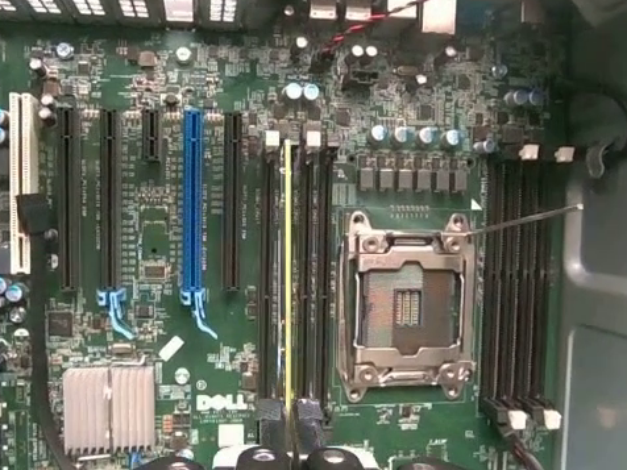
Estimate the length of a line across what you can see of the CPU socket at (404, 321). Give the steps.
Actual size ≈ 8.3 cm
Edge pixels: (404, 384), (406, 230)
Apparent size = √((406 - 404)² + (384 - 230)²) = 154 px
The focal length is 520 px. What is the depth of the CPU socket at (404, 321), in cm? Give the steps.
Depth = focal length · actual size / apparent size = 520 · 8.3 / 154 = 28.0 cm
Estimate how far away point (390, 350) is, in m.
0.277
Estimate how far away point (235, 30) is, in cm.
26.5
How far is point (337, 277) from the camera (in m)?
0.276
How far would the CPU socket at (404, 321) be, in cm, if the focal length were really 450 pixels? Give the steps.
Depth = focal length · actual size / apparent size = 450 · 8.3 / 154 = 24.3 cm
